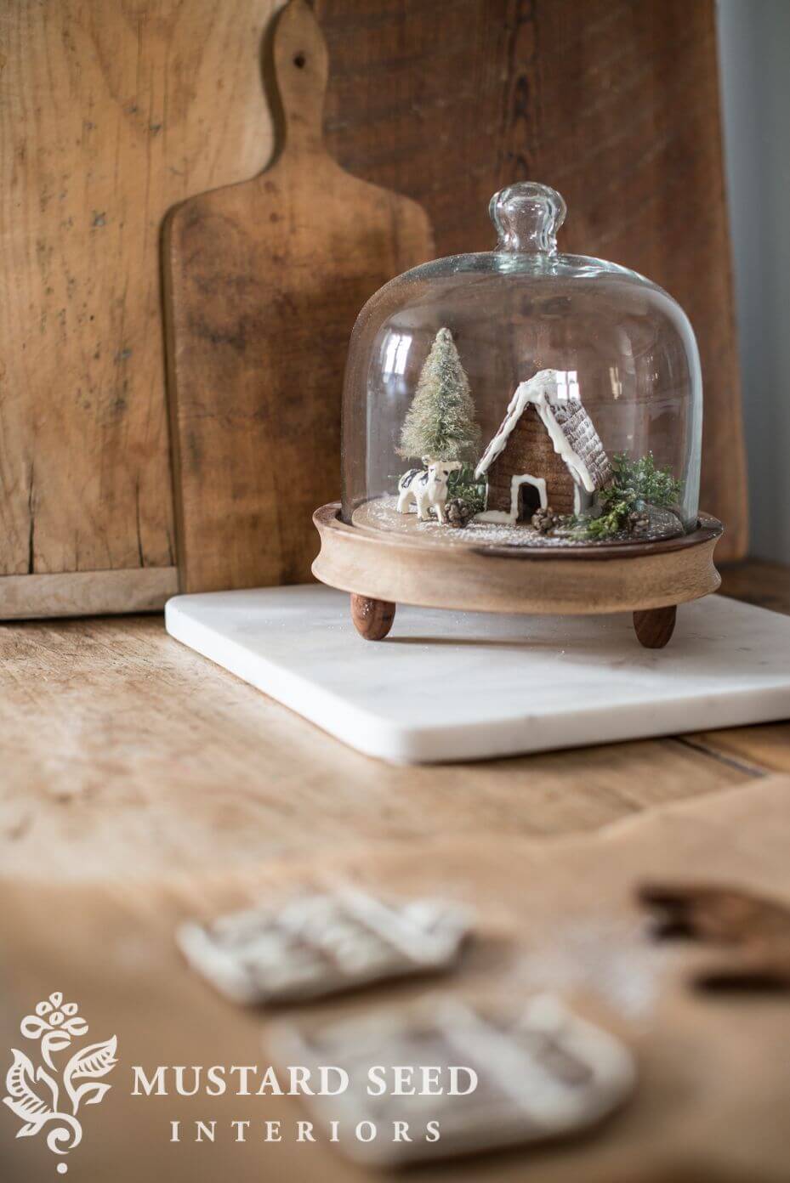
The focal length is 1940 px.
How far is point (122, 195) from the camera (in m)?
1.495
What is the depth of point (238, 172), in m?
1.524
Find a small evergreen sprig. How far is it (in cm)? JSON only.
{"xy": [628, 495], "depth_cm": 131.6}
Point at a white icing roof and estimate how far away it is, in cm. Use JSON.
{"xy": [551, 413], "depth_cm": 129.0}
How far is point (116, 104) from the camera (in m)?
1.486
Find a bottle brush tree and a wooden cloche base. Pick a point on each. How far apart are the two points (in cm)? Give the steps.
Bottle brush tree: pixel (440, 408), depth ≈ 134.1 cm
Wooden cloche base: pixel (515, 577), depth ≈ 124.1 cm
Offset in the image plane ≈ 12.6 cm
Depth offset = 134.1 - 124.1 = 10.0 cm
Total distance = sqrt(offset in the image plane^2 + depth offset^2) = sqrt(12.6^2 + 10.0^2) = 16.1 cm
